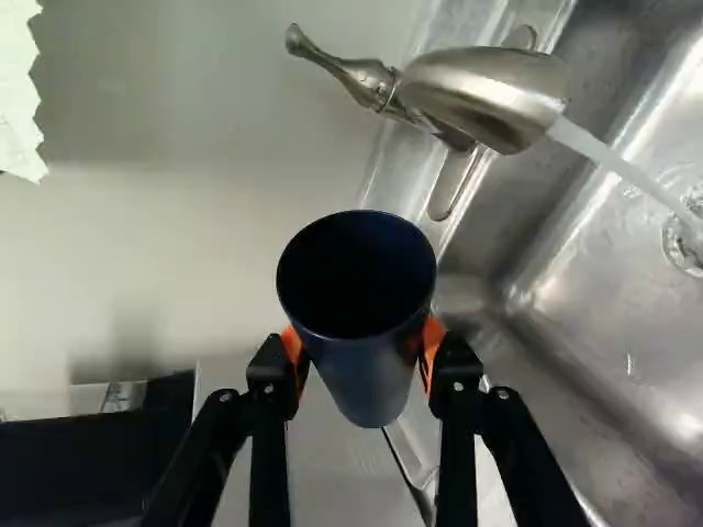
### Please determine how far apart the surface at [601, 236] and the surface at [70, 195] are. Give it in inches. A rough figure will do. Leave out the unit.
30

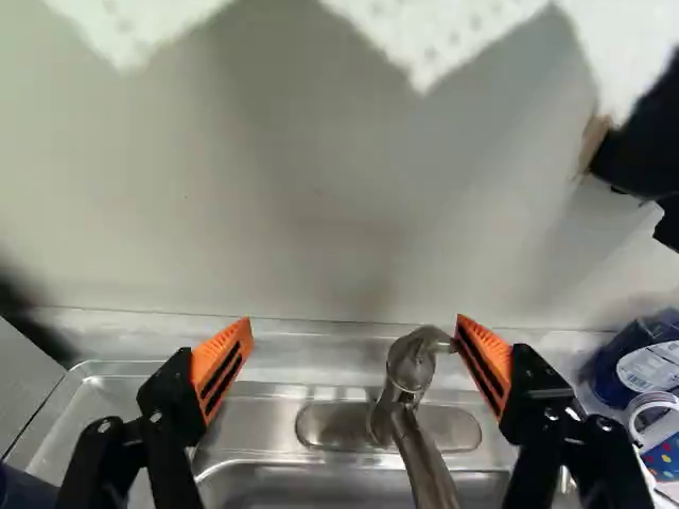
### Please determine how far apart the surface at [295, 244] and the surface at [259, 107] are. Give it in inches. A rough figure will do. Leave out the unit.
5

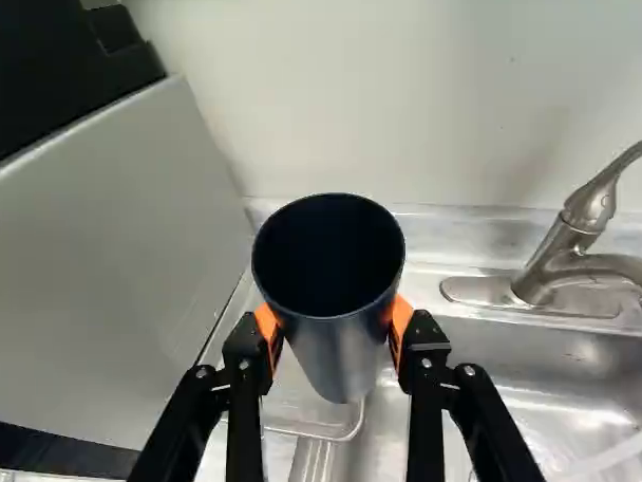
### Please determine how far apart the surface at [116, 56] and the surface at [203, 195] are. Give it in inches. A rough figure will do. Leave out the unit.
6

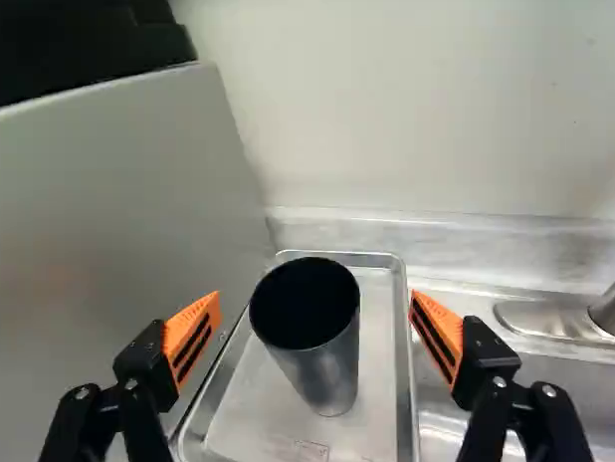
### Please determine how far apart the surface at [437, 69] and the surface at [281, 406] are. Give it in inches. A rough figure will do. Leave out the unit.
17

